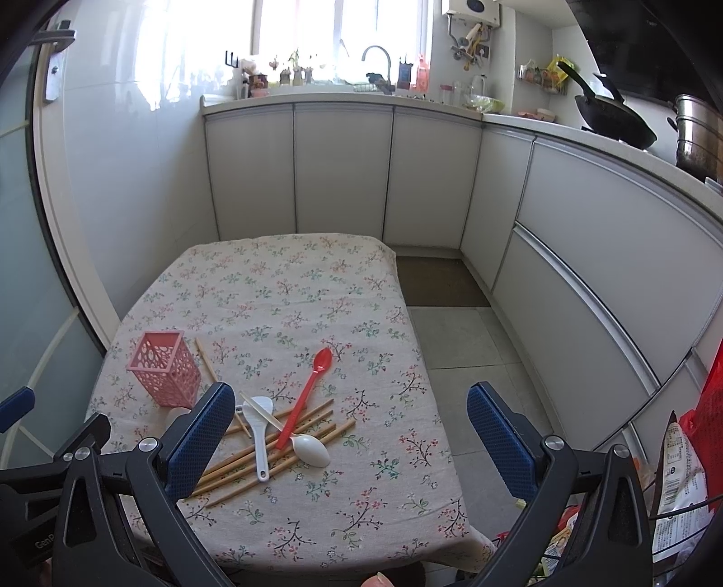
I need to know if the spot at (230, 439) is closer than 0.6 m to the camera.
yes
Which one is closer up, the spot at (165, 135) or the spot at (229, 412)?
the spot at (229, 412)
Depth of the spot at (571, 411) from the viewer?
0.543 m
Estimate the camera's range to the spot at (383, 491).
0.290 m
quick check: the spot at (222, 397) or the spot at (379, 193) closer to cam?
the spot at (222, 397)
Please give distance of the spot at (571, 411) from the spot at (229, 412).
0.823 m
